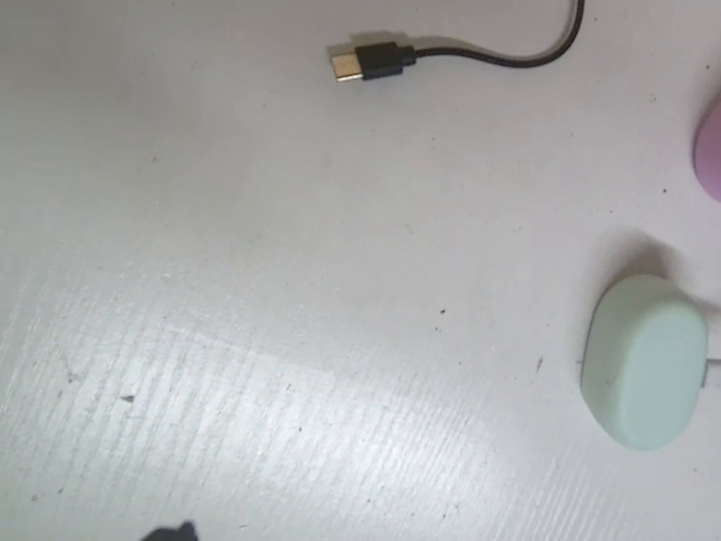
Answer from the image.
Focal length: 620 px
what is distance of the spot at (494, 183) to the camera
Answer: Approx. 205 millimeters
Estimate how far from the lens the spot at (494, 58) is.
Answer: Approx. 191 millimeters
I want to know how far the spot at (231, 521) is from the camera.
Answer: Approx. 220 millimeters
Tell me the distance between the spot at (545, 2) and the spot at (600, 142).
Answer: Approx. 50 millimeters
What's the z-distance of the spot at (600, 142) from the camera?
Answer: Approx. 208 millimeters
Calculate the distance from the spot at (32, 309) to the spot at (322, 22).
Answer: Approx. 107 millimeters
